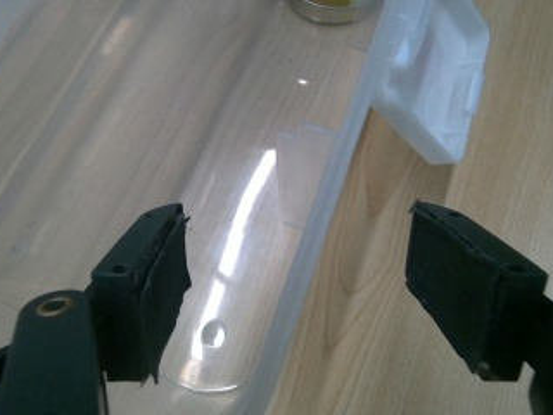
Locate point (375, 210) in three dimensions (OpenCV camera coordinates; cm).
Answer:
(5.1, 0.1, 19.8)

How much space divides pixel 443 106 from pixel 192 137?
0.433 ft

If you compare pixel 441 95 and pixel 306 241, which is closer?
pixel 441 95

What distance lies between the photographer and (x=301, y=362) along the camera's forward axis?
176 mm

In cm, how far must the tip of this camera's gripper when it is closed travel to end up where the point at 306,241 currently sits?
8.2

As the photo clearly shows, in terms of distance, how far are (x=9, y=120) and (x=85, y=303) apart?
221mm

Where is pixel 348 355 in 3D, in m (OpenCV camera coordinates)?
(0.033, 0.069, 0.177)

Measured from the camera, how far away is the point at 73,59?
23.9cm

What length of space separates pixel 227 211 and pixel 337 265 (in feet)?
0.210

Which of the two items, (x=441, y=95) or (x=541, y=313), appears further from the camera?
(x=441, y=95)

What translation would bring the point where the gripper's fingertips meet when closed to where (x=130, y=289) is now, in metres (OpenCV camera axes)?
(-0.031, 0.008, -0.047)

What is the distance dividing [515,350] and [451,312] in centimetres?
1.4

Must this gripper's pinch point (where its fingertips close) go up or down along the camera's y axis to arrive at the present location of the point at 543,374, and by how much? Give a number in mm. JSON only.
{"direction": "down", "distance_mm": 22}

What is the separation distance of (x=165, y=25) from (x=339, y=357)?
0.228 m

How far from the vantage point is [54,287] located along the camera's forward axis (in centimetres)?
19.1

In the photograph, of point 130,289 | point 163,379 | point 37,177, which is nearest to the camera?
point 130,289

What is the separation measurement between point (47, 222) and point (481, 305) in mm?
211

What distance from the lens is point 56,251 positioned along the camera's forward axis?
0.197 meters

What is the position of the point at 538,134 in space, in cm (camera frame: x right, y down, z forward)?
(14.1, -4.0, 20.9)

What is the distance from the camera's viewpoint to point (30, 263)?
0.195 meters

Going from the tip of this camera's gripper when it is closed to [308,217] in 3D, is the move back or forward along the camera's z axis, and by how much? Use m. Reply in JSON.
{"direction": "forward", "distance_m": 0.085}

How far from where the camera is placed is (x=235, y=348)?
17.9 cm

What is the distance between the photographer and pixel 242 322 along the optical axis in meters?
0.182

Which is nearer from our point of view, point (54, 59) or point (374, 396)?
point (374, 396)

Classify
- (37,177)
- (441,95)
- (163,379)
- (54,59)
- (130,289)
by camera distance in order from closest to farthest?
(130,289) → (441,95) → (163,379) → (37,177) → (54,59)

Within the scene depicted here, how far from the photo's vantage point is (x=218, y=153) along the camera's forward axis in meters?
0.213

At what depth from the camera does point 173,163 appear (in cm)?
21.1
